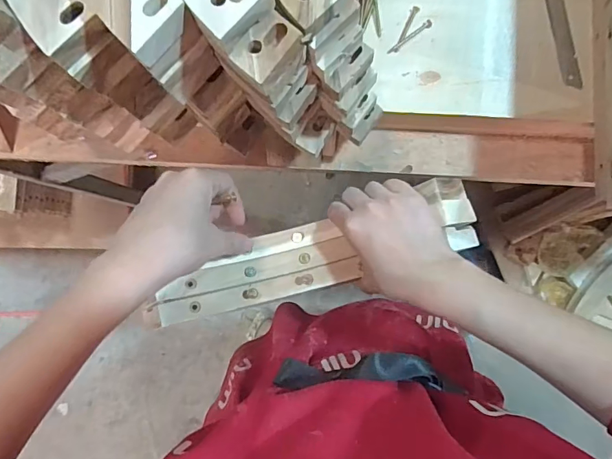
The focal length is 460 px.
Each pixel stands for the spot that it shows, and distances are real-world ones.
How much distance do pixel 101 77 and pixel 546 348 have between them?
0.350 meters

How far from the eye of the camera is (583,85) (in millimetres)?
457

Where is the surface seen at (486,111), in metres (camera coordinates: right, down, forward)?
(0.180, -0.118, 0.457)

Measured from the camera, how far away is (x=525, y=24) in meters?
0.466

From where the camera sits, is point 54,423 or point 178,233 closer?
point 178,233

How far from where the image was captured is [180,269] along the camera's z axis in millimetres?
303

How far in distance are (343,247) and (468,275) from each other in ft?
0.405

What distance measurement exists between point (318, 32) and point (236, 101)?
0.132m

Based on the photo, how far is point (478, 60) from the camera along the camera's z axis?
0.465 meters

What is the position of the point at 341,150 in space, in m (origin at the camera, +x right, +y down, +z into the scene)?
(0.039, -0.088, 0.512)

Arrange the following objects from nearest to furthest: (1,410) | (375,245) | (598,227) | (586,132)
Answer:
(1,410) → (375,245) → (586,132) → (598,227)

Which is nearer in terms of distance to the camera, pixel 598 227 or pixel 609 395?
pixel 609 395

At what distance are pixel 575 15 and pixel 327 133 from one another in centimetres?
28.5

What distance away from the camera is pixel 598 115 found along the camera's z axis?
438 mm

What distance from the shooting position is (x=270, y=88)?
0.939ft

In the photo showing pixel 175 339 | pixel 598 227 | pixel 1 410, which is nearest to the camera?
pixel 1 410

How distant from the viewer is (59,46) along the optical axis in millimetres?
283

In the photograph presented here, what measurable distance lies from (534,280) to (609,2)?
497mm

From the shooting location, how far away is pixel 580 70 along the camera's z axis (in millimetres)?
466

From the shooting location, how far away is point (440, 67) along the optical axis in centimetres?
46.5

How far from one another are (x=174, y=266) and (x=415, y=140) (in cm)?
31.7

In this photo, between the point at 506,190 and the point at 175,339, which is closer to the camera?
the point at 506,190

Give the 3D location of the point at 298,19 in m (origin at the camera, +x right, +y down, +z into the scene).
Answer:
(-0.004, -0.125, 0.274)
